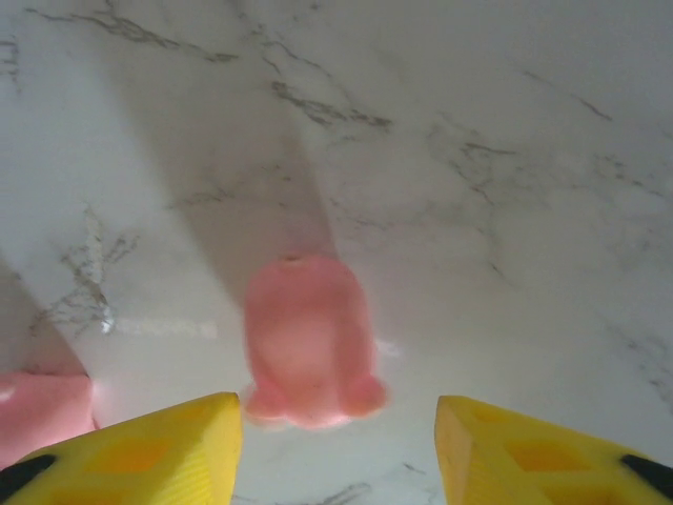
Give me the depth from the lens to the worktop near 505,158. 4.0 inches from the camera.
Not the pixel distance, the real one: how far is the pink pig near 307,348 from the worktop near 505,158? Just about 2.6 inches.
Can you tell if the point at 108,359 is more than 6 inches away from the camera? no
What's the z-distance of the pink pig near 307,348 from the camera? I'd say 3.6 inches.
